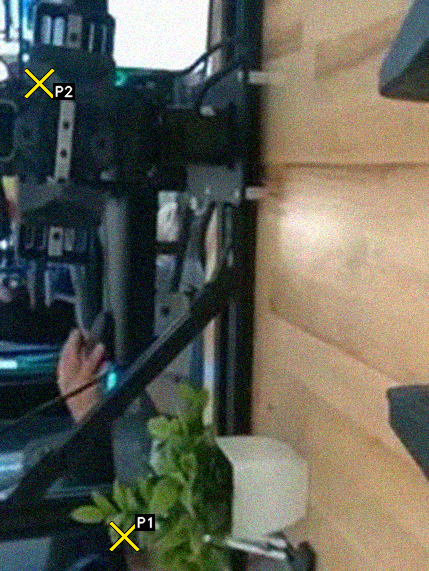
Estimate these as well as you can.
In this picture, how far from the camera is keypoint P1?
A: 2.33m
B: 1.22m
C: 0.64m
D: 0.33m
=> C: 0.64m
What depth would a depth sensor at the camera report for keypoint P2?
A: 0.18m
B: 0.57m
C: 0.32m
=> B: 0.57m
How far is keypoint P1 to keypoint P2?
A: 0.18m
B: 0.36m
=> B: 0.36m
